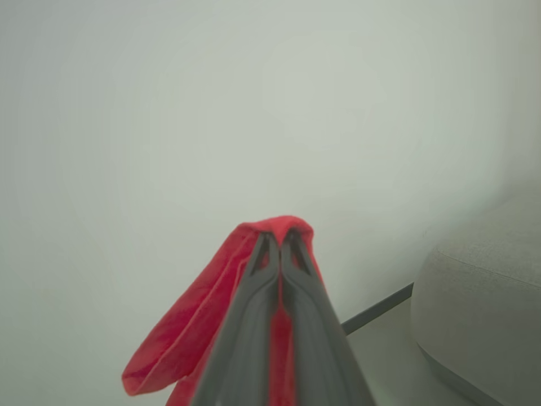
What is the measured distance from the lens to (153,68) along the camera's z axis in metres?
0.486

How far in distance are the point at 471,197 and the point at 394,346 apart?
64.6 cm

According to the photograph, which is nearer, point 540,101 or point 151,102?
point 151,102

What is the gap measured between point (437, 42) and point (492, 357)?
798 millimetres

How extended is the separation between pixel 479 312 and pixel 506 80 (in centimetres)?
99.4

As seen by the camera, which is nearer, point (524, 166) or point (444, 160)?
point (444, 160)

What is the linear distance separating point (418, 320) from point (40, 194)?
71.8cm

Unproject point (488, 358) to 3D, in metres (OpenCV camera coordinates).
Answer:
(0.353, 0.252, 0.400)

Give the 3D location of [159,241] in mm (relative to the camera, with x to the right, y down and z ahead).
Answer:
(-213, 75, 540)

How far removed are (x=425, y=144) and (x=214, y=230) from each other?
2.230 ft

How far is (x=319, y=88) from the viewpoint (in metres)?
0.631

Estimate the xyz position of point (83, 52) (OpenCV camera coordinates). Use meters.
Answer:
(-0.291, -0.236, 0.440)

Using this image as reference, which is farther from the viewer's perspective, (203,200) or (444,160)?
(444,160)

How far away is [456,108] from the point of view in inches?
33.38

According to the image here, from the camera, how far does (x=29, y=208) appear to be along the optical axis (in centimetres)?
44.7

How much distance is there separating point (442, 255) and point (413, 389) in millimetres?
358

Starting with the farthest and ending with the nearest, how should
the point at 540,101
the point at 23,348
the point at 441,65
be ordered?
the point at 540,101, the point at 441,65, the point at 23,348

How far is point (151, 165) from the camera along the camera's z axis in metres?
0.515

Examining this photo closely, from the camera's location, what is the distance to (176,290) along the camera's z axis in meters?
0.566

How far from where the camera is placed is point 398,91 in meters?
0.730

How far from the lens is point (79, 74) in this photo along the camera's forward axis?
443 mm

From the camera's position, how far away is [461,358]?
17.39 inches

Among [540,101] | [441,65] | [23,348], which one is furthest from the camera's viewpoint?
[540,101]
